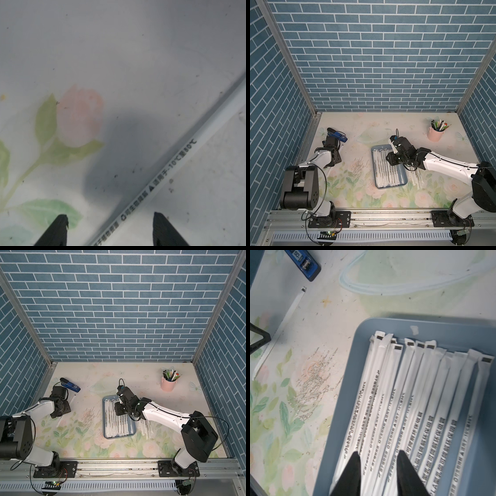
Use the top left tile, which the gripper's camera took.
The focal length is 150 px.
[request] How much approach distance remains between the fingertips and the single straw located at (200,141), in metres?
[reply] roughly 0.031 m
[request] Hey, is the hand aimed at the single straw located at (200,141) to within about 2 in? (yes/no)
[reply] no
